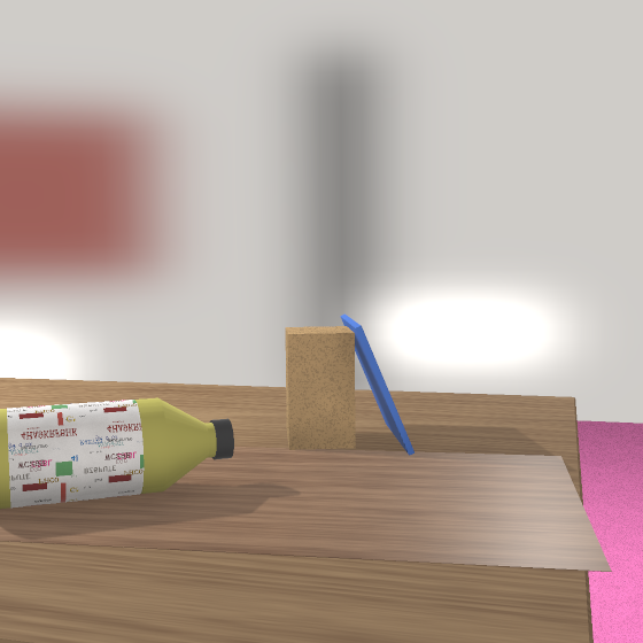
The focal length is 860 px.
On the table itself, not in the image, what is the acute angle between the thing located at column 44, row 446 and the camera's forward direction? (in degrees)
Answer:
70
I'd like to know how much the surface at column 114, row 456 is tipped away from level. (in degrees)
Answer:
86
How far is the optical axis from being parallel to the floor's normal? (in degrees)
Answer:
85
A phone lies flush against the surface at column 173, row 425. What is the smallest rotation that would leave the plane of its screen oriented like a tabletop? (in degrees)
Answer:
59
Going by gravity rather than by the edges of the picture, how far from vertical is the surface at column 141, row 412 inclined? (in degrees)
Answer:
57
